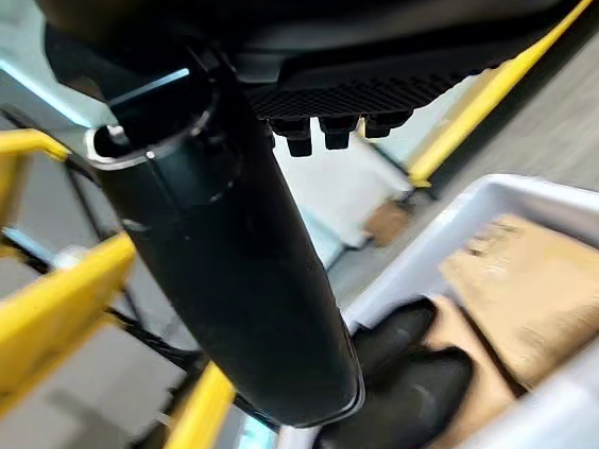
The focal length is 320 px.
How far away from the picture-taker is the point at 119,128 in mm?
54

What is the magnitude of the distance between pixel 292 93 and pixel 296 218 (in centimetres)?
2.5

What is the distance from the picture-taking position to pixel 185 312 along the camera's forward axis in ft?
0.198

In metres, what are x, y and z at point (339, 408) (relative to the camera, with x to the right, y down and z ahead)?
(0.010, 0.046, 0.079)

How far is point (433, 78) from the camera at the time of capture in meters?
0.059

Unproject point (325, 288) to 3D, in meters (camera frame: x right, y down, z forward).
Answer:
(0.006, 0.014, 0.069)

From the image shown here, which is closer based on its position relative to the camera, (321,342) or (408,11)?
(408,11)

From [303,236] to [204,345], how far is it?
30mm

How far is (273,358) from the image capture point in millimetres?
68

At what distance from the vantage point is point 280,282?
0.200 feet

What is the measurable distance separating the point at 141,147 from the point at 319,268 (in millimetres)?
40

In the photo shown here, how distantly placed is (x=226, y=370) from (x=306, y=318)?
0.022m

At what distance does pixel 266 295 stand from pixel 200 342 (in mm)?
18

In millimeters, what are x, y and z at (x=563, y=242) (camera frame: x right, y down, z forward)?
(275, 19, 329)

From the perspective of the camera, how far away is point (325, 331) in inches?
2.74

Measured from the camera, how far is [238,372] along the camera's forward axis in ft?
0.226

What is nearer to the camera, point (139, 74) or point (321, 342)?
point (139, 74)

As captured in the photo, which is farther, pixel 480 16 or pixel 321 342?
pixel 321 342

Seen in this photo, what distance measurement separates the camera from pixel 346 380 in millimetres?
78

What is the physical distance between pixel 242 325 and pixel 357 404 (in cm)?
4.4

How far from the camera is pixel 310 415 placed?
78mm
